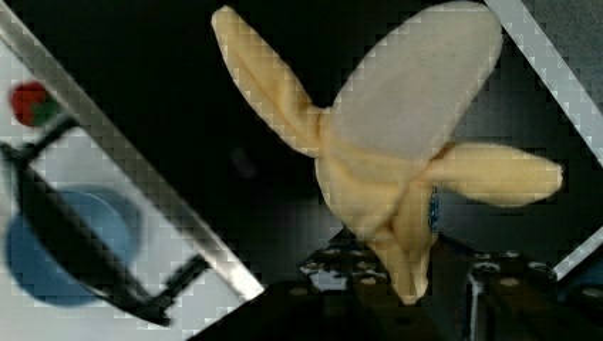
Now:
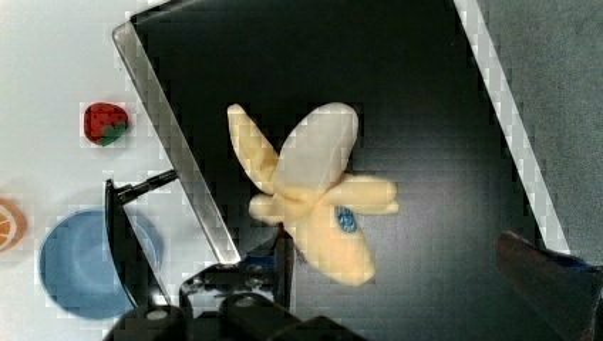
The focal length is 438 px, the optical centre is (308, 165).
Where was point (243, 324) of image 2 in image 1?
on the gripper
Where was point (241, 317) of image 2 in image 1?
on the gripper
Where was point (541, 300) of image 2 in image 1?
on the gripper
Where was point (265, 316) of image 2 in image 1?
on the gripper
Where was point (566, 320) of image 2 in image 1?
on the gripper
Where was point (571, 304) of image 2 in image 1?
on the gripper
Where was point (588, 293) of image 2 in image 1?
on the gripper
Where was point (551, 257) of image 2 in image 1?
on the gripper
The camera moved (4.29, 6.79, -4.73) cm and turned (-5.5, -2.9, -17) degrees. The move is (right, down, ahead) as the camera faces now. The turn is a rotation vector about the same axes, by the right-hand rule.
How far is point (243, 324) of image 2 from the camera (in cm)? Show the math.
Match in image 1: it moves with the camera, so can't triangulate
Depth ≈ 9.3 cm
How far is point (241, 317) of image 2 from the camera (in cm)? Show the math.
Match in image 1: it moves with the camera, so can't triangulate
Depth ≈ 9.5 cm
